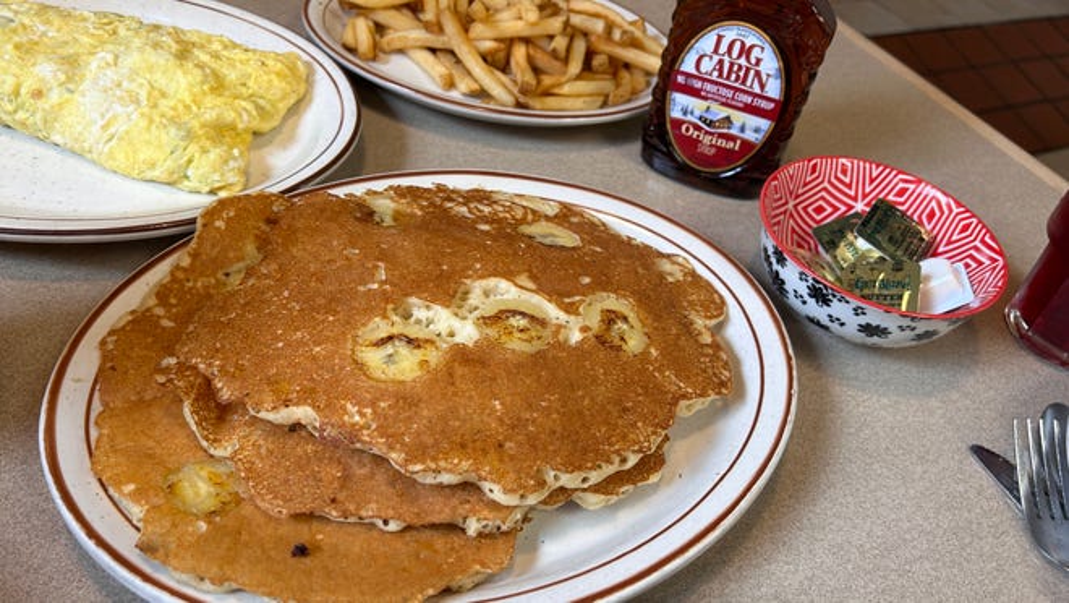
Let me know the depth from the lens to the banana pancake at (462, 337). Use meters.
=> 0.451 m
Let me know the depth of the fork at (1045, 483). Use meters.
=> 0.498 m
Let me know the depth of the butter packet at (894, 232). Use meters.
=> 0.582 m
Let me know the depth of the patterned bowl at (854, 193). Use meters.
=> 0.609 m
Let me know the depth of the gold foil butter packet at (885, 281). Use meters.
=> 0.548 m
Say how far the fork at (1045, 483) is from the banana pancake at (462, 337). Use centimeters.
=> 24.5 cm
